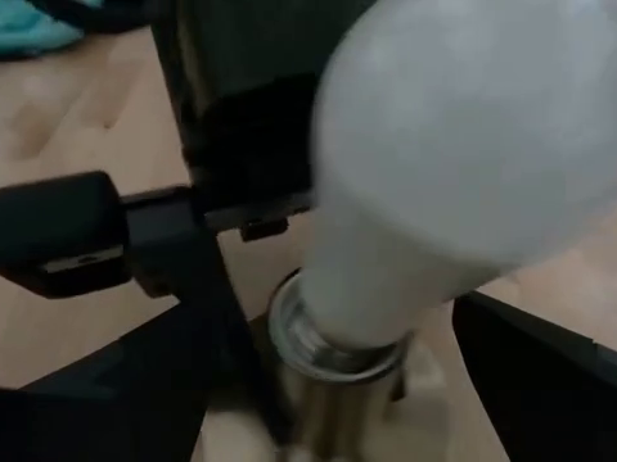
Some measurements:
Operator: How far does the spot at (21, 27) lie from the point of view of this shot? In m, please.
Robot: I'd say 0.395 metres.
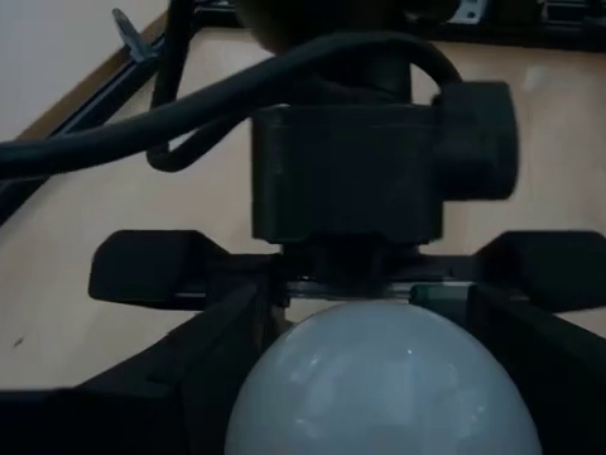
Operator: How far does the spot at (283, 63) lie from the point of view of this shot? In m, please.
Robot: I'd say 0.095 metres.
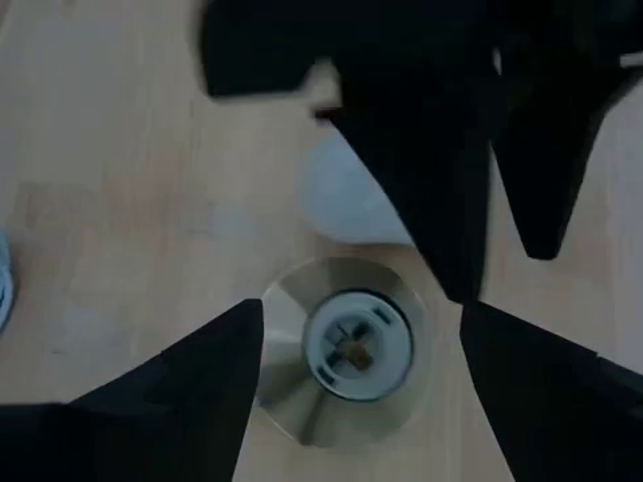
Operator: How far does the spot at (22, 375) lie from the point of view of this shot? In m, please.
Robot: I'd say 0.217 metres.
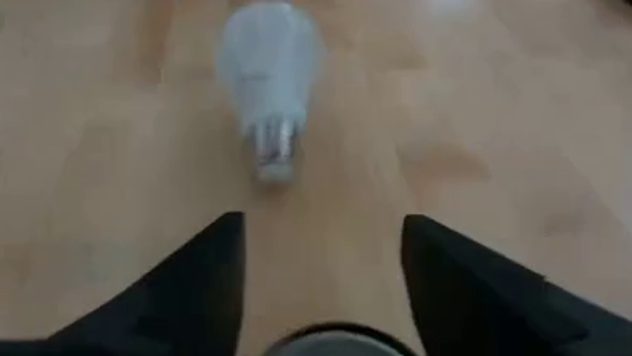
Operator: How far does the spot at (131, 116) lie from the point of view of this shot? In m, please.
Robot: I'd say 0.297 metres.
